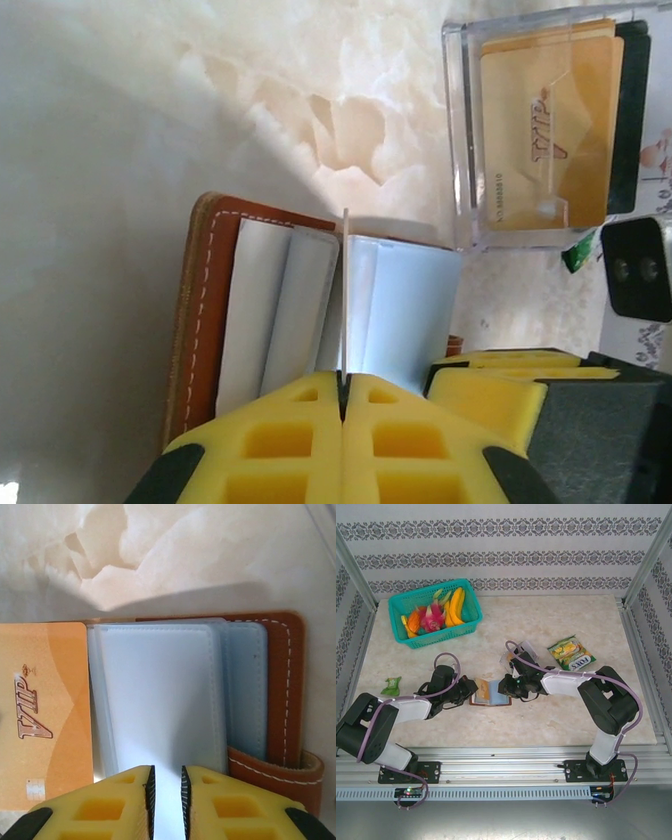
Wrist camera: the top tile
the brown card holder seen at (201, 300) depth: 10.2 cm.
TCP lateral offset to the brown card holder seen at (201, 300): Left by 3.2 cm.
